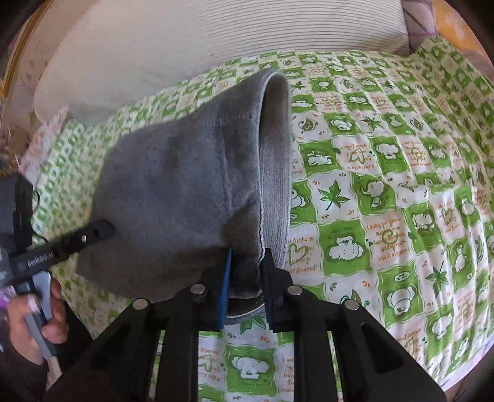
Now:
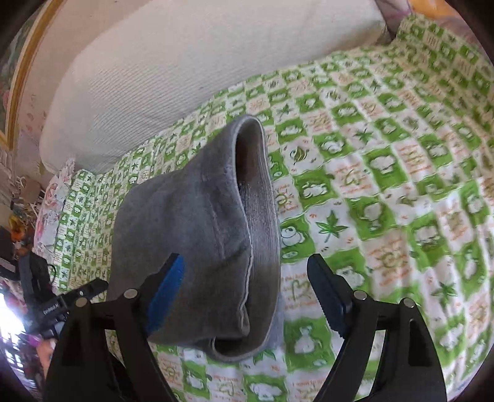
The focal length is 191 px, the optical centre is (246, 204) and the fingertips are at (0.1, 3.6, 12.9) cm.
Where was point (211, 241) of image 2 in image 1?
[217, 190]
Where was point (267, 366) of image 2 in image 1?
[256, 336]
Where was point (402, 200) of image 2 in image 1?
[402, 186]
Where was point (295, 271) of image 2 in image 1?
[293, 235]
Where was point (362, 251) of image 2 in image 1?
[363, 224]
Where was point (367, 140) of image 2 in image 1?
[375, 127]
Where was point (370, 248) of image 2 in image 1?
[371, 222]
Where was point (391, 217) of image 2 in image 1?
[392, 197]
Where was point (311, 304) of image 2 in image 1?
[308, 270]
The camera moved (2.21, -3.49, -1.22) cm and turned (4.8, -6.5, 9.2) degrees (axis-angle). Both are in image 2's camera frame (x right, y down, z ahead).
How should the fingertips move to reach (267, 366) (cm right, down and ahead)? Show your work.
In image 1: (256, 336)
Lens distortion: large, but it mostly cancels out here
With the camera's turn undone = (256, 336) rotated by (-4.8, 6.5, -9.2) degrees = (304, 359)
Parallax in x = 304 - 267 = 37 px
Pixels from centre = 304 - 246 = 58 px
Depth = (focal length × move right - pixels from centre × move ahead) / parallax = (191 × 2.21 - 58 × (-1.22)) / 37 = (422.11 - (-70.76)) / 37 = 492.87 / 37 = 13.3 cm
Right of the camera ≈ 2.0 cm
Down from the camera ≈ 15.5 cm
From the fingertips = (right, down, depth) - fingertips = (2.0, 15.5, 13.3) - (0.1, 3.6, 12.9) = (1.9, 11.9, 0.4) cm
Between the fingers? no
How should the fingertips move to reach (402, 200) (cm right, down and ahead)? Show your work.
In image 1: (402, 186)
Lens distortion: too large to triangulate
Depth ≈ 15.8 cm
Right of the camera ≈ 17.2 cm
Down from the camera ≈ -0.5 cm
From the fingertips = (right, down, depth) - fingertips = (17.2, -0.5, 15.8) - (0.1, 3.6, 12.9) = (17.1, -4.1, 2.9) cm
Between the fingers? no
